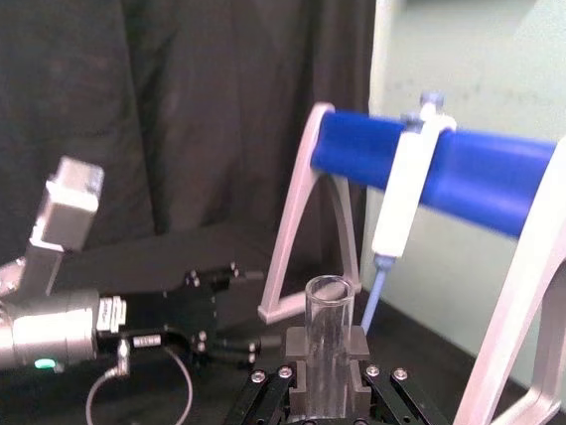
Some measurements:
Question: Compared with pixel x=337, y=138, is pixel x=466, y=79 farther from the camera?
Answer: Yes

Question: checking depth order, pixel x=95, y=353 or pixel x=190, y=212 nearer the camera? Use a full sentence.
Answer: Depth-wise, of pixel x=95, y=353 and pixel x=190, y=212, the nearer is pixel x=95, y=353.

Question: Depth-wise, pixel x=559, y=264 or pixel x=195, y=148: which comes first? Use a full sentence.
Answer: Between pixel x=559, y=264 and pixel x=195, y=148, the one closer to the camera is pixel x=559, y=264.

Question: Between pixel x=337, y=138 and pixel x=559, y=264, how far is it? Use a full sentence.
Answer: A string stretched from pixel x=559, y=264 to pixel x=337, y=138 would measure 24.6 cm.

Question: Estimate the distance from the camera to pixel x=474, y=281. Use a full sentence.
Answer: Judging by eye, pixel x=474, y=281 is 75.3 cm from the camera.

